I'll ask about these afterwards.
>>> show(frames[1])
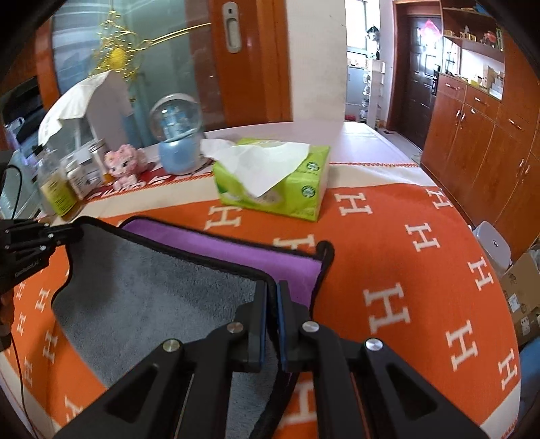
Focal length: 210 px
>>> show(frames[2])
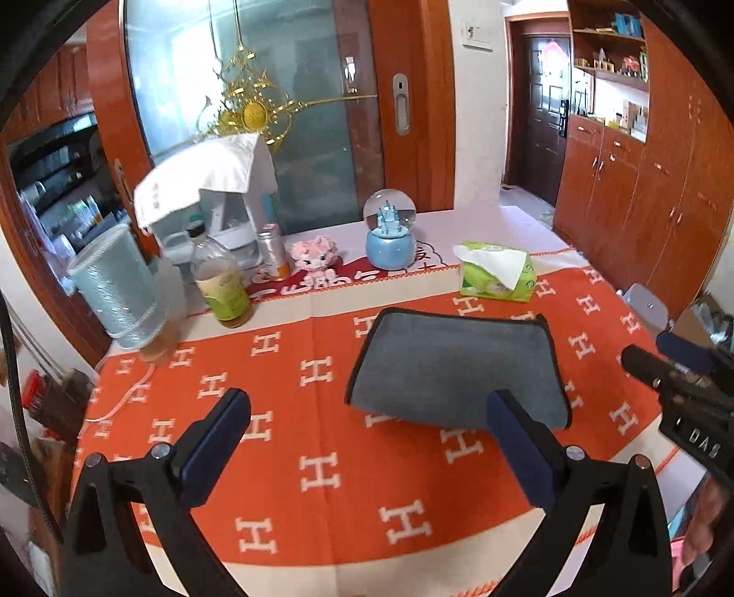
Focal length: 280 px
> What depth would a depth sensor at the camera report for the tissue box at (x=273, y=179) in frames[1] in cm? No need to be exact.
Around 21 cm.
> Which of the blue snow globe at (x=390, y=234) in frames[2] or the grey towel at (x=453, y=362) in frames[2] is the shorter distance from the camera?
Should be the grey towel.
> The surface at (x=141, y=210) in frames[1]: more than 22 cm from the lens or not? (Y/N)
Y
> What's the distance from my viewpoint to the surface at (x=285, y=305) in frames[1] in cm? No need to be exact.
9 cm from the camera.
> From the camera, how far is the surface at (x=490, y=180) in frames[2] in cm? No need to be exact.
I'd estimate 70 cm.
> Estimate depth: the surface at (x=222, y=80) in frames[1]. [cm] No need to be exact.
44 cm.
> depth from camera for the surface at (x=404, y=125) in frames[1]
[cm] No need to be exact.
The camera is 220 cm from the surface at (x=404, y=125) in frames[1].
